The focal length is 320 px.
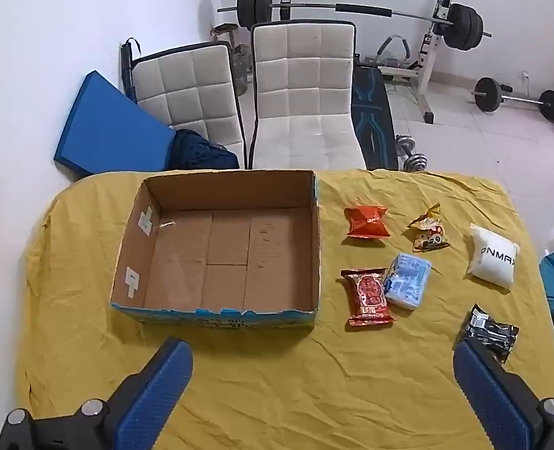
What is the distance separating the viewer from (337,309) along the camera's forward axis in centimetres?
50.8

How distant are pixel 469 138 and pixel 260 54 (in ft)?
4.77

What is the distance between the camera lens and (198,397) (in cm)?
43.7

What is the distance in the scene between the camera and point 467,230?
1.856 feet

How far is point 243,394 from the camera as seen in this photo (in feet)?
1.44

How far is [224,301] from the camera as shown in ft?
1.73

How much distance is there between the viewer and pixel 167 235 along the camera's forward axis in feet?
1.97

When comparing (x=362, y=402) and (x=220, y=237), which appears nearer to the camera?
(x=362, y=402)

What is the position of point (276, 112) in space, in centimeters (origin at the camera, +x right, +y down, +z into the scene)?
(-1.1, -45.4, 122.1)

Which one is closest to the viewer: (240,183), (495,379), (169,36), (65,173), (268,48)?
(495,379)

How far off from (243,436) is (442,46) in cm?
243.6

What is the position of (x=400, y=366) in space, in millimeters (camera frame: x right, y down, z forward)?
(197, 230, 445)

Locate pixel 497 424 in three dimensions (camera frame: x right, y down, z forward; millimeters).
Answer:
(68, 64, 67)

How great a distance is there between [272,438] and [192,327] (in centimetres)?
22.3

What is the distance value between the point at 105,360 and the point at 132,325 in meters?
0.09

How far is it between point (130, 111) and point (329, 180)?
0.66 m

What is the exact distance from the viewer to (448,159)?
160.0 centimetres

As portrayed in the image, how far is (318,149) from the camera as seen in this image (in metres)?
1.12

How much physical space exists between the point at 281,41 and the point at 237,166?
1.592 feet

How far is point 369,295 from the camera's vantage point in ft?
1.66

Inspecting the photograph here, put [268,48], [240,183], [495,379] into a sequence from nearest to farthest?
[495,379]
[240,183]
[268,48]

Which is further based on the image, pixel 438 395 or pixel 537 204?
pixel 537 204

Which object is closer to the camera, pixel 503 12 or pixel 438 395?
pixel 438 395
